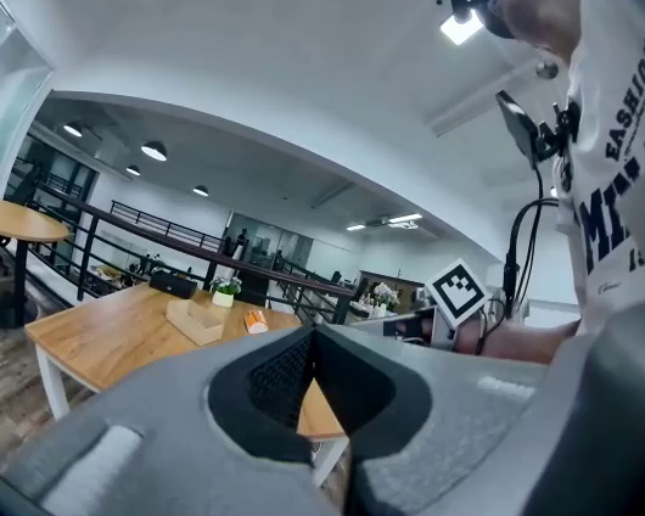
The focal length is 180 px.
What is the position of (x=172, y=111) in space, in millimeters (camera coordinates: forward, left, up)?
(1171, 1522, 1437)

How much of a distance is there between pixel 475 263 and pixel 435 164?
2.992 meters

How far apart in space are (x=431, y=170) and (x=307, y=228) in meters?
5.156

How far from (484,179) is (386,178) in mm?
2713

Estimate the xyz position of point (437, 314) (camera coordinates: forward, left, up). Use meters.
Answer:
(0.205, -0.141, -0.072)

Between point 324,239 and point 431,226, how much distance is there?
11.923ft

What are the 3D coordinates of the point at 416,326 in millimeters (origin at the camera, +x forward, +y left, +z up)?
(223, -123, -92)

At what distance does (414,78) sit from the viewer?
1564 millimetres

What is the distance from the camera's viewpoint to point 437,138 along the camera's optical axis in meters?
2.229

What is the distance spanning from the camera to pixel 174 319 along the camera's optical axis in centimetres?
62.8

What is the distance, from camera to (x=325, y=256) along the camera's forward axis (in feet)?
21.877

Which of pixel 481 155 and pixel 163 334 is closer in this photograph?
pixel 163 334

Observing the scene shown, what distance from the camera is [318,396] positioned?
0.562 m

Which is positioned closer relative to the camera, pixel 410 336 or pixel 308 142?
pixel 410 336

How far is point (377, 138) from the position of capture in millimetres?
1887

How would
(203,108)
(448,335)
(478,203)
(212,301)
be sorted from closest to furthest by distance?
(448,335) < (212,301) < (203,108) < (478,203)

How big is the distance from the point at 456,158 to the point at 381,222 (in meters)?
2.874

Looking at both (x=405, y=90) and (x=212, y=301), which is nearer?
(x=212, y=301)

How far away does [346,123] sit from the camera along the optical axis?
68.35 inches

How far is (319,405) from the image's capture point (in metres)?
0.512

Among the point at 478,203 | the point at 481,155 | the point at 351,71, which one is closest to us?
the point at 351,71

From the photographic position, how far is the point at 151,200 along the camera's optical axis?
521.8 cm

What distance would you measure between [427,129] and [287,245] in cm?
595.9
